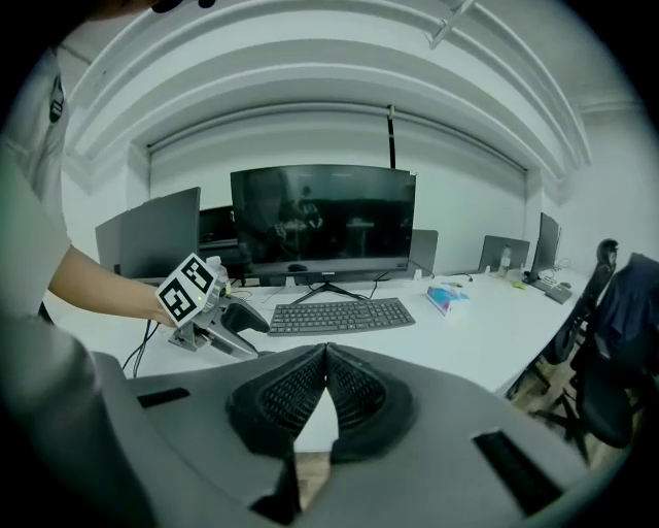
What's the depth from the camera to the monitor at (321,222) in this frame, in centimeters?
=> 48.2 centimeters
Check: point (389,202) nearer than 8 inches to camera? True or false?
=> False
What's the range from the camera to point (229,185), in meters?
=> 0.777 meters
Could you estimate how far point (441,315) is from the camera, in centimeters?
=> 44.6 centimeters
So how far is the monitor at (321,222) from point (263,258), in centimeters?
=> 23.0 centimeters
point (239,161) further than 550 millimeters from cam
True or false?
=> True
